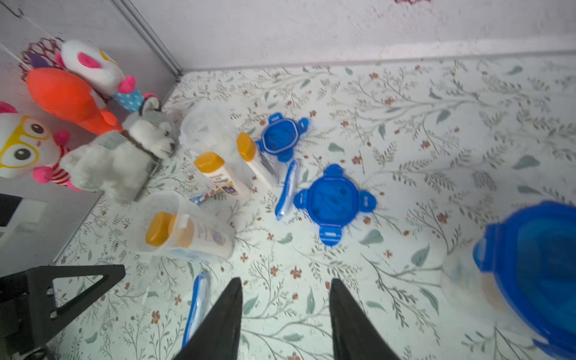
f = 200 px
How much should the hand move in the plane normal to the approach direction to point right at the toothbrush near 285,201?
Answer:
left: 0.3 cm, down: 10.4 cm
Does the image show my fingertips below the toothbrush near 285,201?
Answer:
yes
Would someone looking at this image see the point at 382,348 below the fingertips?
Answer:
yes
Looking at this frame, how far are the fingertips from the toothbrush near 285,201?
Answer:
25.3 cm
